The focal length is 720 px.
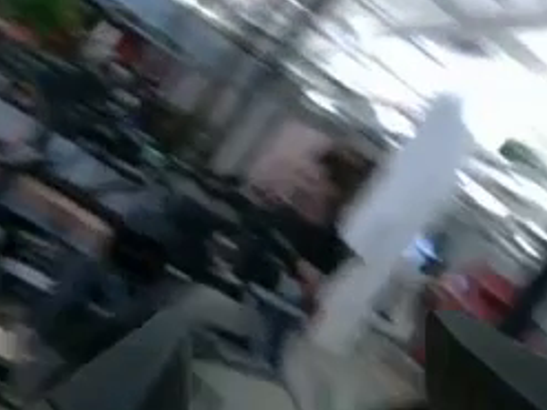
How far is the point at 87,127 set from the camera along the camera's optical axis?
1834 mm

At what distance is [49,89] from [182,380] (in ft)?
6.135

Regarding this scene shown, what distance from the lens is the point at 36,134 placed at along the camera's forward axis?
1832 millimetres

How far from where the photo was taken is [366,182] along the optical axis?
14.804 feet

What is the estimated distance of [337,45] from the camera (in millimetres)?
4823

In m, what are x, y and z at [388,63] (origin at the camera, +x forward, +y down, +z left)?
(4.849, -0.947, -0.766)

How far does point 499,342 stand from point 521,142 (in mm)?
4743

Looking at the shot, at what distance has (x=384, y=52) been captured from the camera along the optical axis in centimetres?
483.6

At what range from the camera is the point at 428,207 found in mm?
4363

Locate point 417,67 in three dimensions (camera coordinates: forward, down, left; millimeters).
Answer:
(4802, -908, -949)

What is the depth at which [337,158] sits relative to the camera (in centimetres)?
451.6

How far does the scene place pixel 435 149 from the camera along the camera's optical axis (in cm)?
435.8

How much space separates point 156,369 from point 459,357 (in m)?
0.039

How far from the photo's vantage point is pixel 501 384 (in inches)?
3.22

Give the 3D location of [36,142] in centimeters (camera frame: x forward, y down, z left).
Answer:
(179.1, -15.6, 59.8)
